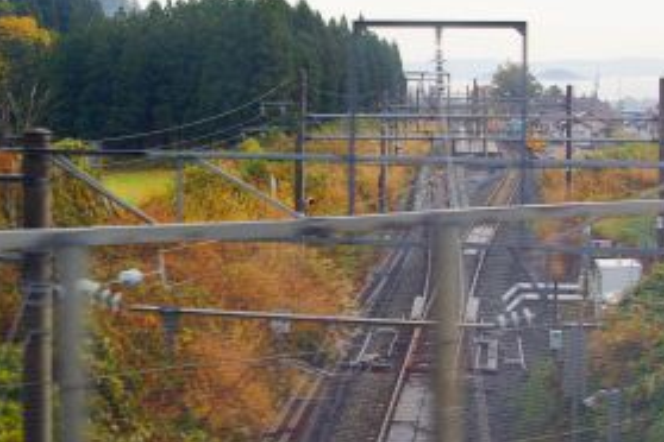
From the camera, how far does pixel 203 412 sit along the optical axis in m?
4.05

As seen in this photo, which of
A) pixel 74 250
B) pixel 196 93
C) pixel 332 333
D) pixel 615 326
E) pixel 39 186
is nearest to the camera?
pixel 74 250

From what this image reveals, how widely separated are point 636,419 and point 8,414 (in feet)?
8.26

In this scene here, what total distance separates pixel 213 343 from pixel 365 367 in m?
0.80

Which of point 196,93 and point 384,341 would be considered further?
point 196,93

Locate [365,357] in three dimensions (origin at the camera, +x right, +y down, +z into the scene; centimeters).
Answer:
(10, 44, 470)

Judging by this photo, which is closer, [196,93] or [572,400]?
[572,400]

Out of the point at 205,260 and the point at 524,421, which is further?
the point at 524,421

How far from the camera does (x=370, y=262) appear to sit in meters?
5.00

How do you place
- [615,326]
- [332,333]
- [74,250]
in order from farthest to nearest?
1. [615,326]
2. [332,333]
3. [74,250]

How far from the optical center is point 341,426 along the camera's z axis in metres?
4.48

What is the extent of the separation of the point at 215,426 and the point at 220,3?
43.1 meters

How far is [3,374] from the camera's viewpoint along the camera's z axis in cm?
367

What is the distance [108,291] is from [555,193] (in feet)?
145

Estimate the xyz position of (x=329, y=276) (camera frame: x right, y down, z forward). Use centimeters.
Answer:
(-1, 18, 460)

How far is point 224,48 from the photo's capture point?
4168 cm

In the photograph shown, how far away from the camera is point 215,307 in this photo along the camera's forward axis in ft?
13.2

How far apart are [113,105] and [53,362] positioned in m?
32.7

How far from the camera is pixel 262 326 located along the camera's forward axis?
426 centimetres

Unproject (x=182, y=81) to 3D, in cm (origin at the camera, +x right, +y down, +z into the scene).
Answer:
(-413, -384, 3968)

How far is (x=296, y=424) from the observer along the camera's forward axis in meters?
4.33

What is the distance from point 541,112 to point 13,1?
2053 centimetres

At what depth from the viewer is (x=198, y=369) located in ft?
13.0
